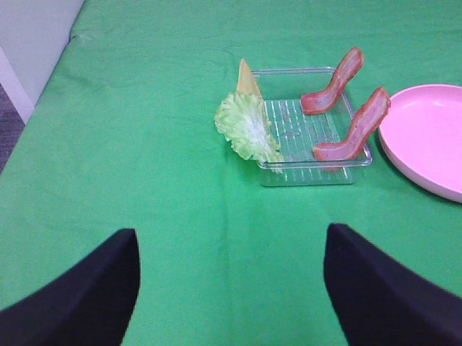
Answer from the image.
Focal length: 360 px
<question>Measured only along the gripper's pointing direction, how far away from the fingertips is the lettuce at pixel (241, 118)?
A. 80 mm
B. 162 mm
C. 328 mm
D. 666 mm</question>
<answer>C</answer>
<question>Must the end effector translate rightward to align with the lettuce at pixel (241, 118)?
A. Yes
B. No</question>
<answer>A</answer>
